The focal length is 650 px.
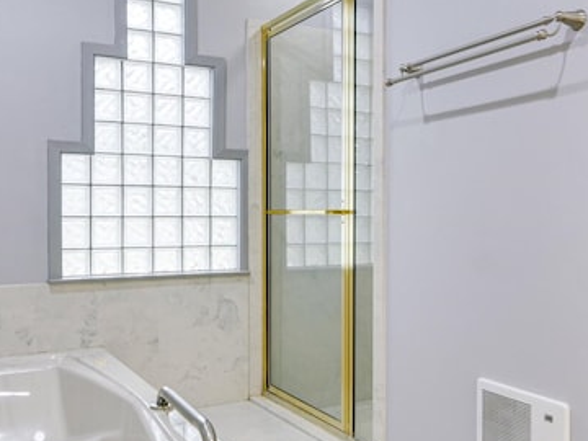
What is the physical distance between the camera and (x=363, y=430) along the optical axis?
252 centimetres

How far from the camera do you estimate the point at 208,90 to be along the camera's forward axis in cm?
314

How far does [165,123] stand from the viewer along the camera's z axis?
10.00 feet

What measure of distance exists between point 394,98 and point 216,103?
1.20 meters

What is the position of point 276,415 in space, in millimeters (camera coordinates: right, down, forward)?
(-80, 885, 2990)

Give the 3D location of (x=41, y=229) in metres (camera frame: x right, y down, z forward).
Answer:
(-1.09, 0.04, 2.78)

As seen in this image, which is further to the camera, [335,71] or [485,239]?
[335,71]

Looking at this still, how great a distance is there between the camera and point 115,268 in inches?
117

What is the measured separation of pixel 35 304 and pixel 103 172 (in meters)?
0.65

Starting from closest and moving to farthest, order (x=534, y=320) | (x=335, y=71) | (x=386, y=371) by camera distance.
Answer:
(x=534, y=320)
(x=386, y=371)
(x=335, y=71)

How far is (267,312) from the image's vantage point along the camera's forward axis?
3.25 metres

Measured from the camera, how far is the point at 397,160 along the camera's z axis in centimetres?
215

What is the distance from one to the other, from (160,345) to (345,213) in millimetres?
1109

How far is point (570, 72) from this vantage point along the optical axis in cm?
156

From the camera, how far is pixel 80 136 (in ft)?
9.32

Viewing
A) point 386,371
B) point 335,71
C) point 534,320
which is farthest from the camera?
point 335,71

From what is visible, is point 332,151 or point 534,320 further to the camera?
point 332,151

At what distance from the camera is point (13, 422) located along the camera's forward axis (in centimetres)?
248

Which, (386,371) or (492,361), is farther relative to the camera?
(386,371)

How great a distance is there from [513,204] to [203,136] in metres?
1.78

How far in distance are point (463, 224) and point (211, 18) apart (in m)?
1.80

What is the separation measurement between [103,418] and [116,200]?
3.42 feet

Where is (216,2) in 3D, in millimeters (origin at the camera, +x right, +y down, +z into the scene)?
(-377, -1058, 3122)
